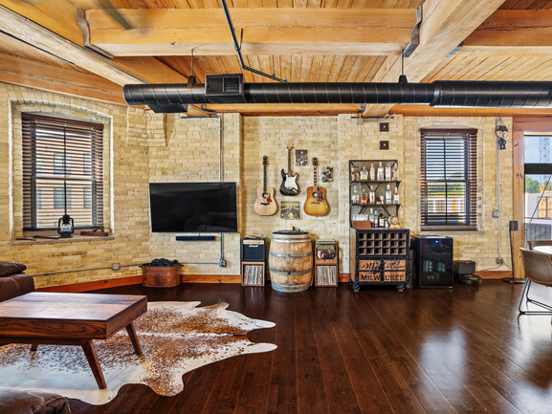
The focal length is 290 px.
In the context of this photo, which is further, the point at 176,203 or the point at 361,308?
the point at 176,203

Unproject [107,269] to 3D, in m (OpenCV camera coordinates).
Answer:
(-3.00, 1.11, 5.24)

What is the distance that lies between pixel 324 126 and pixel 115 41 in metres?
3.71

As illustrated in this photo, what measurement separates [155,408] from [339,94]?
138 inches

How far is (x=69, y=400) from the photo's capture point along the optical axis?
2.22 metres

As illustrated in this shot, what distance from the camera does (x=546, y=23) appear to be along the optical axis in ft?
9.21

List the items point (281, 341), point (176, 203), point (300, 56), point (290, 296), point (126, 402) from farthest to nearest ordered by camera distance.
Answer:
point (176, 203), point (290, 296), point (300, 56), point (281, 341), point (126, 402)

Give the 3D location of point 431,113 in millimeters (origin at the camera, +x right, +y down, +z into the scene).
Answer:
(3100, -1858, 5521)

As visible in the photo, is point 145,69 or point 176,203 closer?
point 145,69

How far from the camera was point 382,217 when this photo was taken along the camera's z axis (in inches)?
211

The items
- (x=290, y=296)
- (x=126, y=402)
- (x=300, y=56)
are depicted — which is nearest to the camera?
(x=126, y=402)

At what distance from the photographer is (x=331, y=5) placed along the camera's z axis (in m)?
2.83

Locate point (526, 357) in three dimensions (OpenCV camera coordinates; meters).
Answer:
(2.44, 1.46, 2.66)

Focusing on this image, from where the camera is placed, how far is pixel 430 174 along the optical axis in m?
5.70

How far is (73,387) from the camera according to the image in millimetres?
2361

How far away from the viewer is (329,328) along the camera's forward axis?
11.1 ft

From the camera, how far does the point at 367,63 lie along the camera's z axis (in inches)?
157

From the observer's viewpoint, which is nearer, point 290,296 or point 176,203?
point 290,296

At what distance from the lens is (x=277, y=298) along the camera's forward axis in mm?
4538

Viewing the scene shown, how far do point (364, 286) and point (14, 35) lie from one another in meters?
5.83

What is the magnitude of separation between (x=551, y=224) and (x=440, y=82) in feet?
16.3

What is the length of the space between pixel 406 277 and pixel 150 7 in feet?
17.1

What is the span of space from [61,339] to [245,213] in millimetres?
3693
